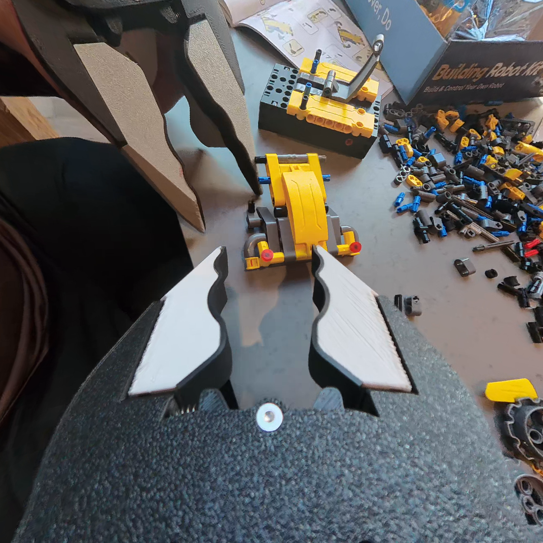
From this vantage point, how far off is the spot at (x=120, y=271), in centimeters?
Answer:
roughly 30.2 centimeters
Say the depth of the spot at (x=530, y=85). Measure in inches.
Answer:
roughly 10.4 inches
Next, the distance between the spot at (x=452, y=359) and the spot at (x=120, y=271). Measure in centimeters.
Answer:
roughly 36.4 centimeters
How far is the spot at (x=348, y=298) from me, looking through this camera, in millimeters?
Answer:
roughly 93 millimeters
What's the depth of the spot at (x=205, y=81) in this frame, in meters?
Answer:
roughly 0.136 meters
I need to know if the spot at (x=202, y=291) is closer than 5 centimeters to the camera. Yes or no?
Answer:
no
